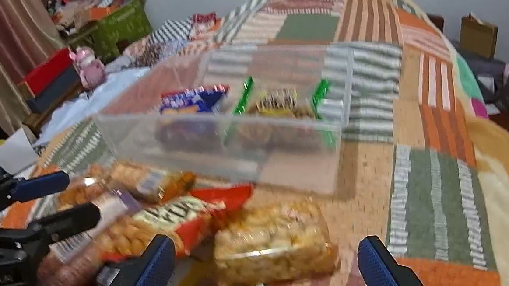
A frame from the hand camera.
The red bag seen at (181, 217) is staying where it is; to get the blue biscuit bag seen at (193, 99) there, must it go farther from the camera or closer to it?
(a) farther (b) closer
(b)
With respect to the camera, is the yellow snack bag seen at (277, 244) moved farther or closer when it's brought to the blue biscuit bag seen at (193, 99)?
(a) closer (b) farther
(b)
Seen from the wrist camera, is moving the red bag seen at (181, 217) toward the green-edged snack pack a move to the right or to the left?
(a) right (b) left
(a)
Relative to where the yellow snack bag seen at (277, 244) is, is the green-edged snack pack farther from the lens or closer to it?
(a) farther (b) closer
(a)
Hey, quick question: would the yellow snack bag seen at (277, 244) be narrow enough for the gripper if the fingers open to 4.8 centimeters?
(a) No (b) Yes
(a)
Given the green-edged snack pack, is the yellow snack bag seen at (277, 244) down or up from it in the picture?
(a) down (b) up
(a)
